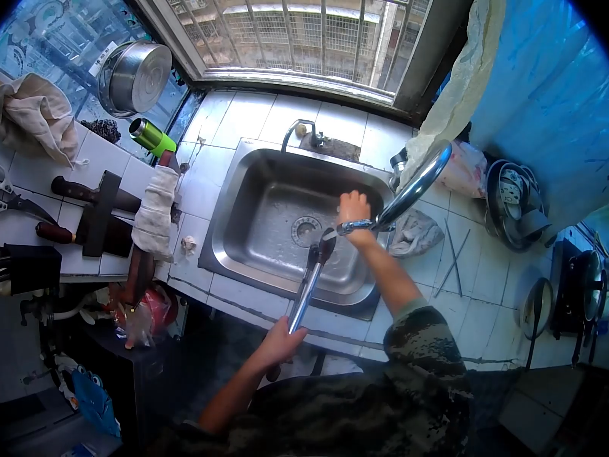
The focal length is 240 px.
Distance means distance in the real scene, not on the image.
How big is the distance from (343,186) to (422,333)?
58.8cm

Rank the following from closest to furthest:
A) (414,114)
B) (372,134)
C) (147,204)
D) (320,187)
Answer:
(147,204), (414,114), (372,134), (320,187)

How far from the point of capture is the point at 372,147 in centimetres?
64.6

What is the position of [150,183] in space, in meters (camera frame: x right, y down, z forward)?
(-0.312, -0.094, 0.398)

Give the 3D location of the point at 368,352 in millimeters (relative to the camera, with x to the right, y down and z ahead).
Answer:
(178, 339, 564)

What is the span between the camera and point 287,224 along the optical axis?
848 mm

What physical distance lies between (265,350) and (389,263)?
0.276 meters

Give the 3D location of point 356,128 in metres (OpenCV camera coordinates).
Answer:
(0.158, -0.301, 0.652)

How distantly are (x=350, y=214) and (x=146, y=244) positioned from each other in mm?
445

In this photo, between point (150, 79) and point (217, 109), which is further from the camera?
point (217, 109)

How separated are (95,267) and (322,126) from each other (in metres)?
0.738

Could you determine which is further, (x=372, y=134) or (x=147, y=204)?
(x=372, y=134)

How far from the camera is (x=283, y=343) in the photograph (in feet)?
1.254

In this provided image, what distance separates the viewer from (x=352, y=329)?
0.584 metres

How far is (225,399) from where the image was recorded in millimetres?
307

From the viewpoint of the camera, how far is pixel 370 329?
1.890ft

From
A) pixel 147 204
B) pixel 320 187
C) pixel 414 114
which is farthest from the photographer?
pixel 320 187

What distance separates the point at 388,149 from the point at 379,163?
0.210 feet

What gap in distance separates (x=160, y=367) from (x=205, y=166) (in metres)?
0.741

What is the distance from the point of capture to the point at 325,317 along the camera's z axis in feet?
1.953

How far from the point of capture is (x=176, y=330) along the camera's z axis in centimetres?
75.7

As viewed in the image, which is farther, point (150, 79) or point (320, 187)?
point (320, 187)

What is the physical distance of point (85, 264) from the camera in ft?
1.196
